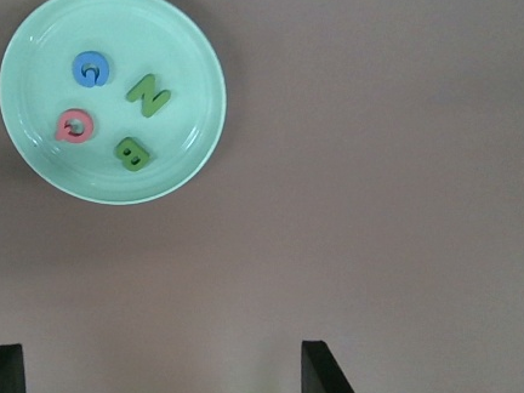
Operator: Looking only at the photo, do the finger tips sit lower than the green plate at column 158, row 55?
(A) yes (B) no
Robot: (A) yes
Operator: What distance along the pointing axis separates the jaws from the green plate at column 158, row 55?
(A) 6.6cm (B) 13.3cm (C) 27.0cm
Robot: (C) 27.0cm
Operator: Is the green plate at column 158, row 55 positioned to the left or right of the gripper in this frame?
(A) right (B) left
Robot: (B) left
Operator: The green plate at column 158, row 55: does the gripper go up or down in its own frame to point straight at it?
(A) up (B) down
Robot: (A) up
